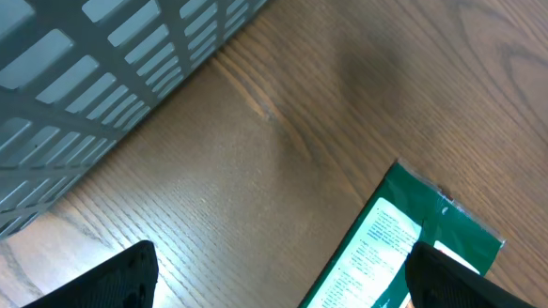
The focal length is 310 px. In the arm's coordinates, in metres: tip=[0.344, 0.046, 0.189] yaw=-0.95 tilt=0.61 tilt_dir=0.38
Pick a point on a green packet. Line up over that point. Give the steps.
Green packet: at (410, 213)
Spot straight below the gripper: (244, 214)
Gap right in the picture ≈ 0.162 m
Gap up in the picture ≈ 0.002 m
Picture right, in the arm's axes = (cos(yaw), sin(yaw)) = (cos(-0.95), sin(-0.95)) = (0.582, -0.813)
Picture up, in the arm's axes = (-sin(yaw), cos(yaw)) = (0.813, 0.582)
Move = gap right × picture right + gap up × picture up = 0.162 × (0.582, -0.813) + 0.002 × (0.813, 0.582) = (0.096, -0.131) m
Target = tip + move = (0.344, 0.046) + (0.096, -0.131) = (0.440, -0.085) m
Distance to move = √(0.096² + (-0.131)²) = 0.162 m
Lined up to begin with (within 0.02 m)? 0.162 ≥ 0.02, so no
